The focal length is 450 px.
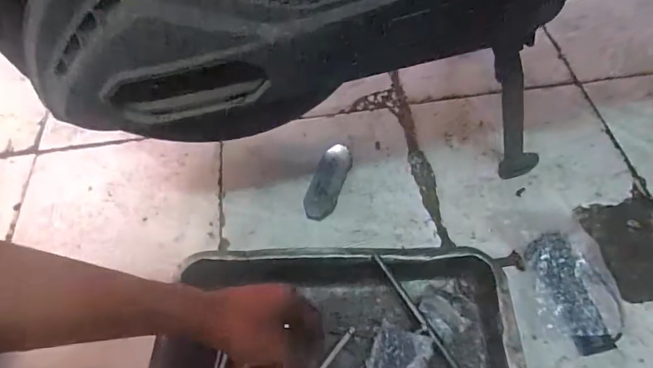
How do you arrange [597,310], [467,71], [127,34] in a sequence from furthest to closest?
[467,71], [597,310], [127,34]

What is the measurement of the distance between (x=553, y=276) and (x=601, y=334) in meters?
0.074

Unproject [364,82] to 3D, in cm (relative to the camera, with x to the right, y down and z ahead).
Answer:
(6.5, -17.3, 76.4)

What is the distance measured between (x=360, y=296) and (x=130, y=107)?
338 millimetres

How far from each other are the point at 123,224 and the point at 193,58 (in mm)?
385

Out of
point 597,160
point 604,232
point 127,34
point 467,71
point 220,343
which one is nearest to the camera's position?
point 127,34

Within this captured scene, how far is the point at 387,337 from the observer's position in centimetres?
47.8

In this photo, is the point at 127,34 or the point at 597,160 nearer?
the point at 127,34

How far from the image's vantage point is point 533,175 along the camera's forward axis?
65.7 centimetres

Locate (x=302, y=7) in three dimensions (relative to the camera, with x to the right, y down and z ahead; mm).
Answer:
(-18, -136, 347)

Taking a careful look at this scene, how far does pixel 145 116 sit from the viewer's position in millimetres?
395

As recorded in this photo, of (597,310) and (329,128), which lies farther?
(329,128)

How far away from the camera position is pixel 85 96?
0.373 meters

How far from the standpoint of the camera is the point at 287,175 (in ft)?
2.218

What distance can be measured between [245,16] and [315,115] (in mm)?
410

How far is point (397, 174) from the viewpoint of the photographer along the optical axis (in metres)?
0.671

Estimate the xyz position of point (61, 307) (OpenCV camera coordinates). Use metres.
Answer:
(-0.199, 0.093, 0.337)

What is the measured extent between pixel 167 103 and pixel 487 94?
554 mm

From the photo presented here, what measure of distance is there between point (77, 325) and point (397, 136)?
51.2 cm

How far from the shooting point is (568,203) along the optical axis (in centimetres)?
62.5

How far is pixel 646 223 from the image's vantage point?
603 millimetres

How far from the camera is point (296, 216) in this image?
63.5cm

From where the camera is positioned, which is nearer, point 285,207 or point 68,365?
point 68,365
